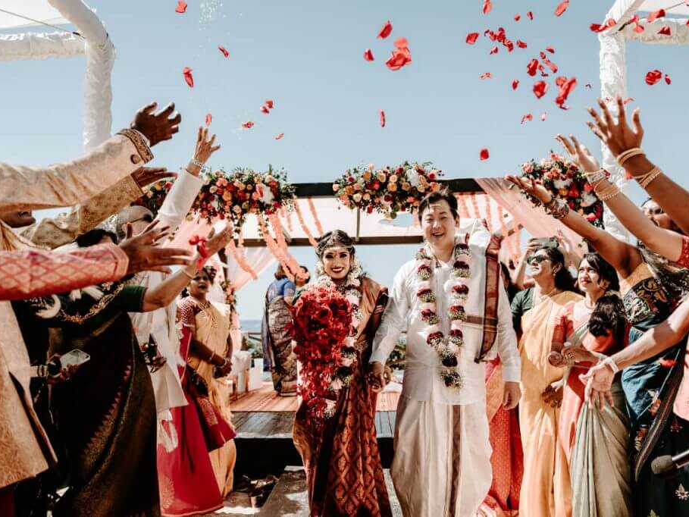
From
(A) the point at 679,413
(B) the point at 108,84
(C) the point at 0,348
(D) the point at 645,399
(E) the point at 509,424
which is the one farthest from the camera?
(B) the point at 108,84

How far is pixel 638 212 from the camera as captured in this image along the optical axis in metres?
1.89

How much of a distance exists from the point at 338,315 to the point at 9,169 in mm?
2102

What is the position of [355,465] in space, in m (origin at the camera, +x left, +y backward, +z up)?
(-0.07, -3.25, -1.34)

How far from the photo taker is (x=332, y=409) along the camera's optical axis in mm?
3314

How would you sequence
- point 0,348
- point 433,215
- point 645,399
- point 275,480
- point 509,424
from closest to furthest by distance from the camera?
1. point 0,348
2. point 645,399
3. point 433,215
4. point 509,424
5. point 275,480

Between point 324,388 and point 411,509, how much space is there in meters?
0.95

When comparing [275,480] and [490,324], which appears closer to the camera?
[490,324]

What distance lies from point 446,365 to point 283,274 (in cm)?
662

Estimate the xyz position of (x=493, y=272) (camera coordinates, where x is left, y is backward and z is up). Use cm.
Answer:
(-103, -344, -10)

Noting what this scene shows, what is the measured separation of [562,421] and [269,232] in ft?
22.8

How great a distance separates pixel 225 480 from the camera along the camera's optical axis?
473cm

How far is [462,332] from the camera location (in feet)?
10.8

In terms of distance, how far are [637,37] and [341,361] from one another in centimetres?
810

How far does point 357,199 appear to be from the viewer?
275 inches

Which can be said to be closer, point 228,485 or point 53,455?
point 53,455

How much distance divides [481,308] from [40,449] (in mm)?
2603

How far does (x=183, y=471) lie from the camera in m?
4.06

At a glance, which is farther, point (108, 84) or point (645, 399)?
point (108, 84)

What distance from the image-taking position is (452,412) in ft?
10.5

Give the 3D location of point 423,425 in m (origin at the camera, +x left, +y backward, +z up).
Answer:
(-0.51, -3.25, -1.09)

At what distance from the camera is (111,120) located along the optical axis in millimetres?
7235

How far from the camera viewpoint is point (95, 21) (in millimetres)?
6833
